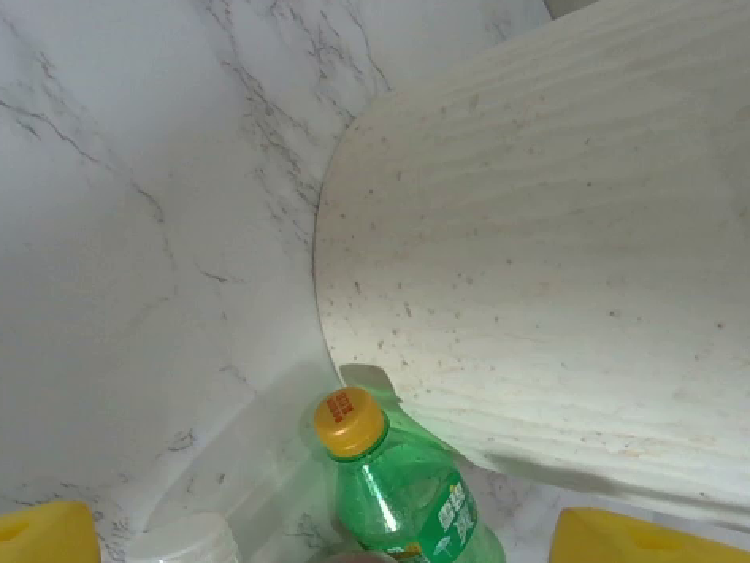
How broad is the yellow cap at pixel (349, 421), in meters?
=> 0.029 m
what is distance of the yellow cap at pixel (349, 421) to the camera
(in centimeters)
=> 27.1 cm
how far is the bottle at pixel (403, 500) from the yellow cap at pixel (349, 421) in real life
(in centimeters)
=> 4.9 cm
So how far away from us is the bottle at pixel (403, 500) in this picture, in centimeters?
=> 28.7 cm
